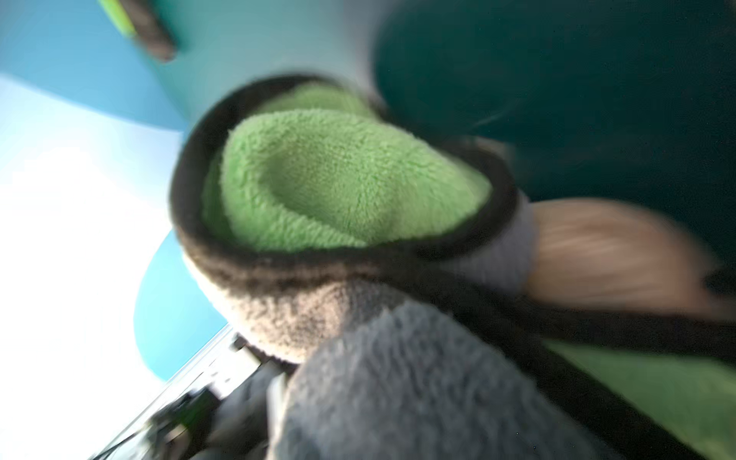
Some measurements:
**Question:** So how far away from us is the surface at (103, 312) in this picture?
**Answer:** approx. 53.3 centimeters

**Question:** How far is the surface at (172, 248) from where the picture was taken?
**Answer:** approx. 56.5 centimeters

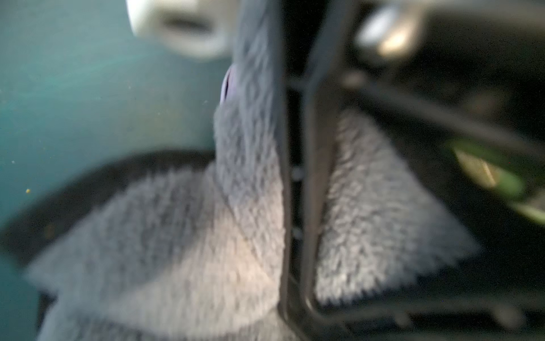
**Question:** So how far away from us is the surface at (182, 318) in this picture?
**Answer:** approx. 6.4 centimeters

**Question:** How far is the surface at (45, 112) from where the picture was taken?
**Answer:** approx. 10.2 centimeters

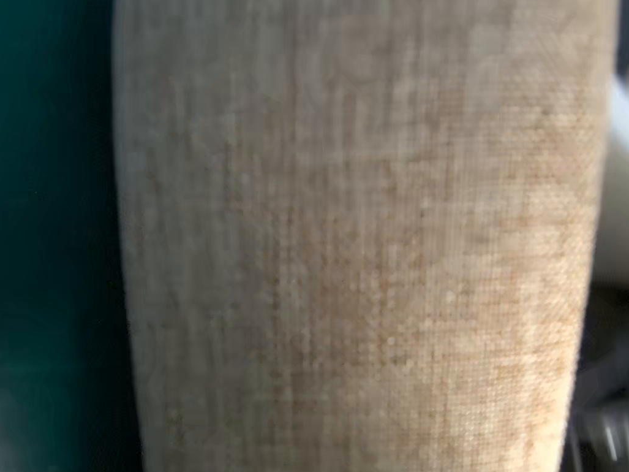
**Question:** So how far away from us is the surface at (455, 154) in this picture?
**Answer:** approx. 5.0 centimeters

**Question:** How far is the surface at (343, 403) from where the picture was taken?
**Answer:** approx. 5.3 centimeters

